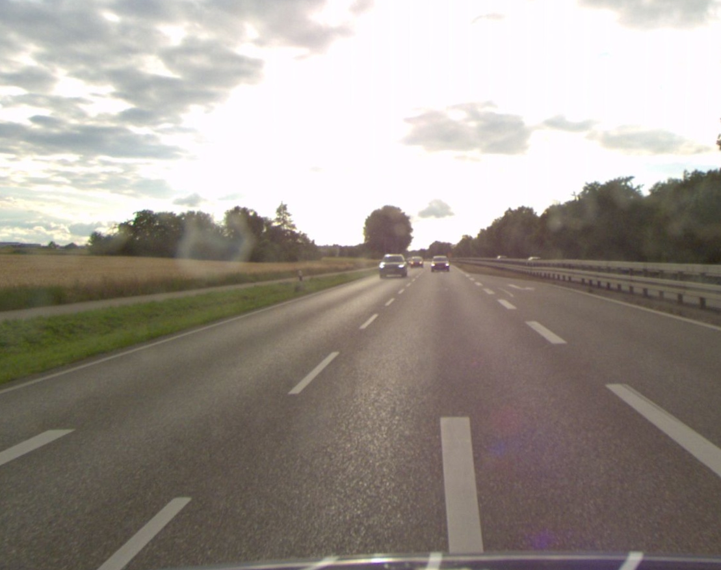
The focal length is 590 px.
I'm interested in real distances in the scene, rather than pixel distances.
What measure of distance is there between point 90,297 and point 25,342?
11033 millimetres

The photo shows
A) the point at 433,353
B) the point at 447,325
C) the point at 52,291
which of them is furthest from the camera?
the point at 52,291

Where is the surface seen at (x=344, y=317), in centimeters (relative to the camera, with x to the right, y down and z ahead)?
(-26, 85, 1636)

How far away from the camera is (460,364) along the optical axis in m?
8.81

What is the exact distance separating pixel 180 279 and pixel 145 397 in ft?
92.7

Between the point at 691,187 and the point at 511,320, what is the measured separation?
72.5m

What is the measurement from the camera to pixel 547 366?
8.32 metres

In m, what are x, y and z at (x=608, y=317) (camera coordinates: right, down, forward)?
(6.05, 0.80, 13.63)

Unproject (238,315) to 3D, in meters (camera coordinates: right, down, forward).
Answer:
(-3.32, 0.85, 17.77)

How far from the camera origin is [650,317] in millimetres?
13432

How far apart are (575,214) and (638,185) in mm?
8351

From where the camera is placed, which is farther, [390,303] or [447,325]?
[390,303]

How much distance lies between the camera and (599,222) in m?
58.6

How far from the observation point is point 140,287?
3020 centimetres

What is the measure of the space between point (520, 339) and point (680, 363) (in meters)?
3.33

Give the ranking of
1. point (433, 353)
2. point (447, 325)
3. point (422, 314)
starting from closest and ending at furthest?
point (433, 353)
point (447, 325)
point (422, 314)

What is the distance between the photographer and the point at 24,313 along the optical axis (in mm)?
21388

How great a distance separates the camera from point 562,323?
513 inches

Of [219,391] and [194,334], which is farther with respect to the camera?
[194,334]

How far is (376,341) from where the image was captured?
453 inches

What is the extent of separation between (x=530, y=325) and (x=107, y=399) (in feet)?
28.1

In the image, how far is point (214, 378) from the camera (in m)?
8.74

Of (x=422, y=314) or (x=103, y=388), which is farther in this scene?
(x=422, y=314)
